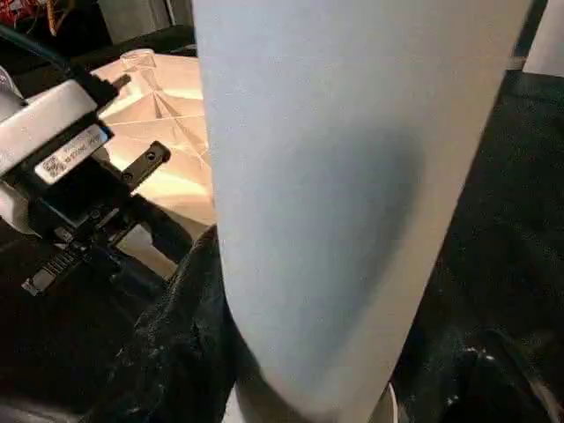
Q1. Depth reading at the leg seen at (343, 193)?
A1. Roughly 1.9 inches.

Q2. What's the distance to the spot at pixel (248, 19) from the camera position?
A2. I'd say 1.6 inches.

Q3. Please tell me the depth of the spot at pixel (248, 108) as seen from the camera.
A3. The camera is 1.9 inches from the spot at pixel (248, 108).

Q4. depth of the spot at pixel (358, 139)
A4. Depth: 1.8 inches.

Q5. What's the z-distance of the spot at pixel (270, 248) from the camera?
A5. I'd estimate 2.2 inches.

